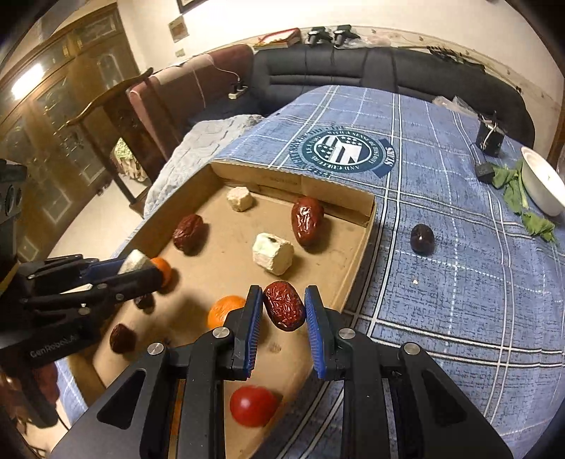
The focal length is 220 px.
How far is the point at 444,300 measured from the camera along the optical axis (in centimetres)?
13.8

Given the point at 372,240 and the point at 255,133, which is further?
the point at 255,133

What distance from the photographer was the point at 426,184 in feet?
0.71

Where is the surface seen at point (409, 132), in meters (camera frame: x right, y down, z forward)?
(0.219, -0.176, 0.292)

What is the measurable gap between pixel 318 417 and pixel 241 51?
185.7 centimetres

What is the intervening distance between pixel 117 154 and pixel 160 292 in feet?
7.85

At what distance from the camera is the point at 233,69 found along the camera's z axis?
1.17 metres

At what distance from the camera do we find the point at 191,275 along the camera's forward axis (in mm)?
191

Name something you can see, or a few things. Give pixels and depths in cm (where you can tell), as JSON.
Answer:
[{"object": "blue checked tablecloth", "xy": [459, 282], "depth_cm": 14.1}, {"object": "smooth red tomato", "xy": [253, 405], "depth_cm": 9.9}, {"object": "white bowl", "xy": [540, 184]}, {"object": "red date", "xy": [283, 311], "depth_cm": 10.8}, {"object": "small dark round fruit", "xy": [422, 238], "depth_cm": 16.0}]

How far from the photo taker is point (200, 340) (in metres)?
0.07

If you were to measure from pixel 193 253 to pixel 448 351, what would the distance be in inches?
9.75

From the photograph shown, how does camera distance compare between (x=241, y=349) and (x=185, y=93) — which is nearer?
(x=241, y=349)

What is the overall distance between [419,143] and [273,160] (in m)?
0.23

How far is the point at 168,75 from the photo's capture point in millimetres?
883

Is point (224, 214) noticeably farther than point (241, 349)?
Yes

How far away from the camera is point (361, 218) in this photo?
0.19 meters

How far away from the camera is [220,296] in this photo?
0.17 meters

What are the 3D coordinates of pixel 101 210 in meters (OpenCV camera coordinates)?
(-1.964, -0.274, 1.769)
